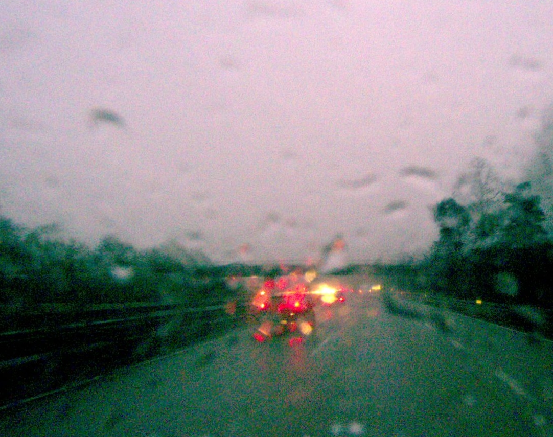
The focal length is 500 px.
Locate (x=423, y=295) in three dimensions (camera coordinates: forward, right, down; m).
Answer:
(54.93, 16.93, 8.64)

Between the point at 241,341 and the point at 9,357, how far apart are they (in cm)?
722

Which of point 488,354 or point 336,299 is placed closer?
point 488,354

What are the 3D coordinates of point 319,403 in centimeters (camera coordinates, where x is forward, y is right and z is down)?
(645, 55, 244)

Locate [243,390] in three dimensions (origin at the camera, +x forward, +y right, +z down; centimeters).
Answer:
(751, -51, 256)

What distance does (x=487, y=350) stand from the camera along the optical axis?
11.0 metres

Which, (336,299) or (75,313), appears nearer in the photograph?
(75,313)

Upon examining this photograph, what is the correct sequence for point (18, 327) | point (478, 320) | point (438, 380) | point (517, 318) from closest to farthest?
point (438, 380)
point (18, 327)
point (517, 318)
point (478, 320)

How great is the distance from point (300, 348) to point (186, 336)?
12.4 feet

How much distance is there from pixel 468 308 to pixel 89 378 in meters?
23.9

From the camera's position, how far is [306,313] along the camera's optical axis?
50.5ft

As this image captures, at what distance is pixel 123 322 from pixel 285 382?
6.82 m

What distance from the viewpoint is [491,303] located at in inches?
1086

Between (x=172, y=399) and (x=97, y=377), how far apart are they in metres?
3.00

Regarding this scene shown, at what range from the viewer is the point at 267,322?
15506mm

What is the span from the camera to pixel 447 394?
657cm

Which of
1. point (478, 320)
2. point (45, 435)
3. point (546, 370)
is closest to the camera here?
point (45, 435)

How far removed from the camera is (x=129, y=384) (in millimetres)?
8509

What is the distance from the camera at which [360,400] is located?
21.6 ft

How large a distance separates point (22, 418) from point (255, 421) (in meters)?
3.00

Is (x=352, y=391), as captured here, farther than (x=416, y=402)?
Yes

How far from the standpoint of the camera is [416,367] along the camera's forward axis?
29.4 ft

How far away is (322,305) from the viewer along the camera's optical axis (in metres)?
43.6
